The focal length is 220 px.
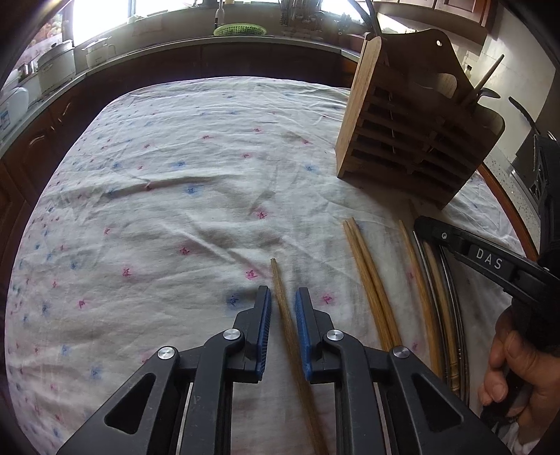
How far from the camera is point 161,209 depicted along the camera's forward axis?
16.6 centimetres

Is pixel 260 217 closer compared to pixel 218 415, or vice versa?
pixel 218 415

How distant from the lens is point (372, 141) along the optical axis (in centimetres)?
18.3

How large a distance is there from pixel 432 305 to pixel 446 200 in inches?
5.55

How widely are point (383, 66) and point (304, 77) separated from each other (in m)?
1.227

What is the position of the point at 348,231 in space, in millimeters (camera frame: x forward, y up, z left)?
(178, 4, -54)

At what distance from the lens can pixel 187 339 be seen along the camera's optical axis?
11.6 centimetres

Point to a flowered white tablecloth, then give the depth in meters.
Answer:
(174, 209), 0.168 meters

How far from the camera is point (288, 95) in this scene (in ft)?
1.109

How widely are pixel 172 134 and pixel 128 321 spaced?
0.222 m

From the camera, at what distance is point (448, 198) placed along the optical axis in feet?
0.685

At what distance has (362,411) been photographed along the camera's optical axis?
44 mm

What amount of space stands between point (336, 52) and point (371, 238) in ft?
4.327

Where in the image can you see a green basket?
[238,29]

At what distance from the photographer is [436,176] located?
0.190m

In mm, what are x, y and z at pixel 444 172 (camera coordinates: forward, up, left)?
(186, 69, -175)

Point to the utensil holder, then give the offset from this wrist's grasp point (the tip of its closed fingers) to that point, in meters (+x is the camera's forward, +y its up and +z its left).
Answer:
(413,139), offset (0.037, 0.125, -0.123)

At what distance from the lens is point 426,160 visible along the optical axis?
184mm

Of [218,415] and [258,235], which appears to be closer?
[218,415]

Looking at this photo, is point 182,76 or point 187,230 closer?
point 187,230
